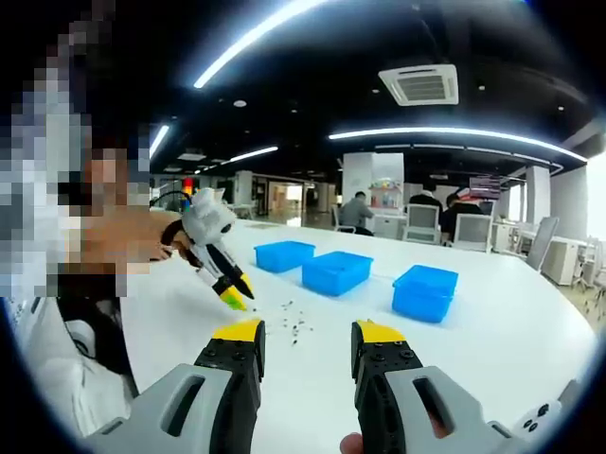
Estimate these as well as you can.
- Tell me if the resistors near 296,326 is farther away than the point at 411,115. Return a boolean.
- false
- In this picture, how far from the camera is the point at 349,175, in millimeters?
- The depth is 4592 mm.
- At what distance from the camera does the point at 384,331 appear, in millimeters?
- Its depth is about 90 mm.
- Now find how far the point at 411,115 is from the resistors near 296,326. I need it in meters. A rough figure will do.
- Straight line: 3.66 m.
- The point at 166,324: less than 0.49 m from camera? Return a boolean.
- true
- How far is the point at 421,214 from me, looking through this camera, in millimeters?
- 2365 mm, roughly.
